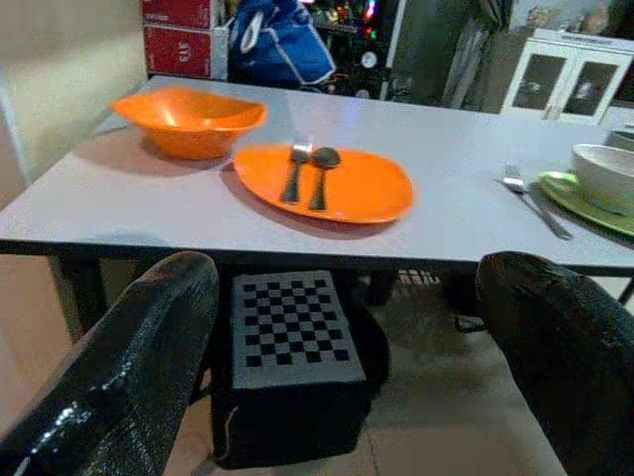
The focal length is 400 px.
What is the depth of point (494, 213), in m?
0.505
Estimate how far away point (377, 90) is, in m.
1.271
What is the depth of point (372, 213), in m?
0.439
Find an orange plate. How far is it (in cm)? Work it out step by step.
Position in the image: (383, 183)
Opposite edges: (239, 178), (412, 191)
Size in pixels = √((412 − 239)² + (191 − 178)²) = 173 px
True size ≈ 20.4 cm
Distance = focal length × true size / size in pixels = 400 × 20.4 / 173 = 47.2 cm
